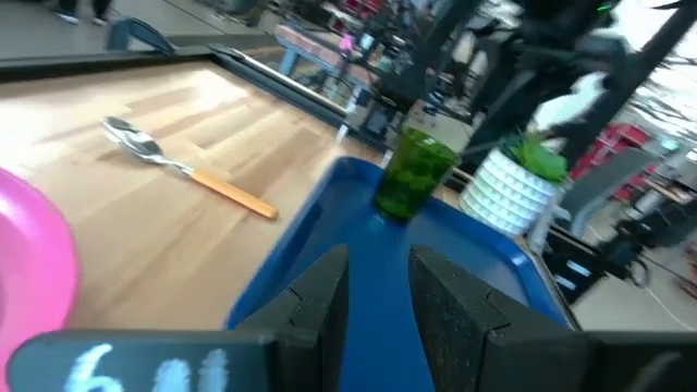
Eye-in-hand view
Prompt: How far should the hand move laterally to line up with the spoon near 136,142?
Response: Left: 22.5cm.

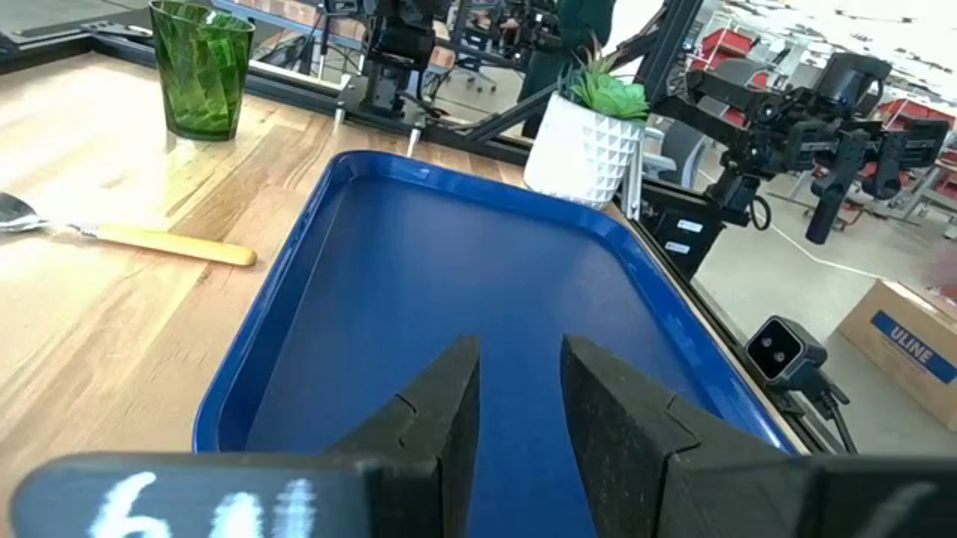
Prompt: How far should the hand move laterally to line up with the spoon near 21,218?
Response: Left: 30.6cm.

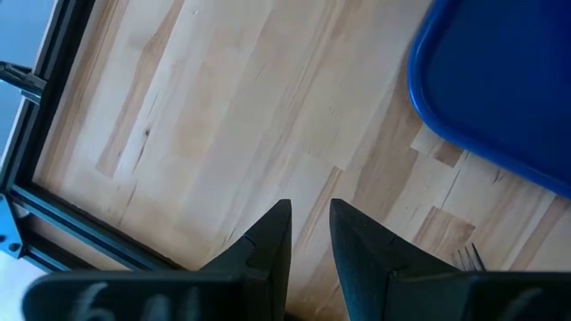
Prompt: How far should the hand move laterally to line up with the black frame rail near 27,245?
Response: Left: 30.4cm.

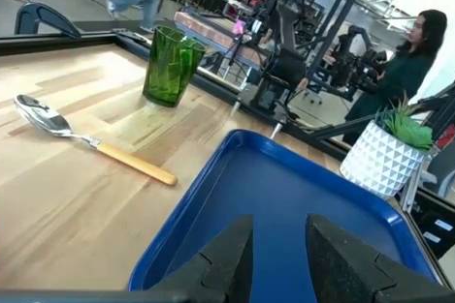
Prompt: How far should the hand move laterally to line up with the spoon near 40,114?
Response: Left: 24.4cm.

